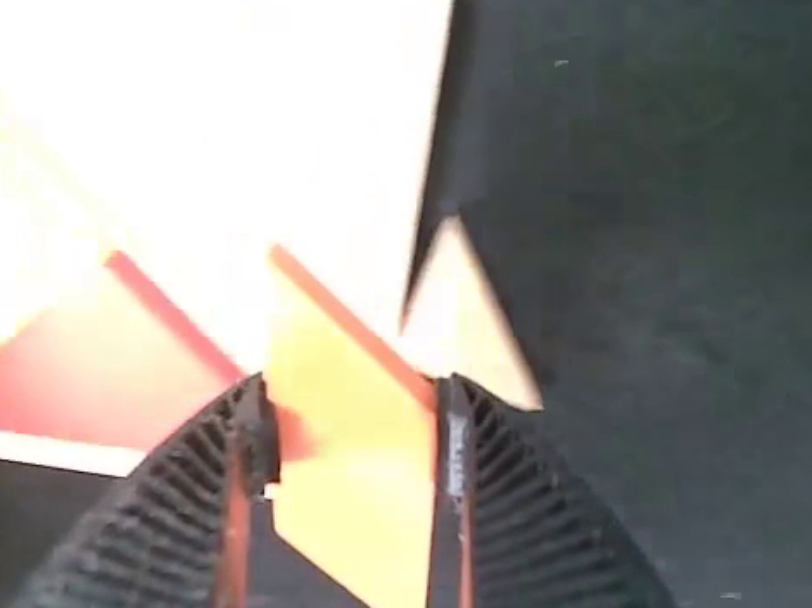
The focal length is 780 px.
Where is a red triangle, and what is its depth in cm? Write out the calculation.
Location: (113, 365)
Endpoints: (27, 327), (120, 445)
Span in pixels = √((120 - 27)² + (445 - 327)²) = 150 px
True span ≈ 3.5 cm
Distance from the camera = focal length · true span / span in pixels = 780 · 3.5 / 150 = 18.2 cm
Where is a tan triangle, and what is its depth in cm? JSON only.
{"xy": [458, 330], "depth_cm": 17.3}
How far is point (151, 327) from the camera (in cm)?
17.4
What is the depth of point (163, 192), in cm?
16.1
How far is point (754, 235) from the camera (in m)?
0.164
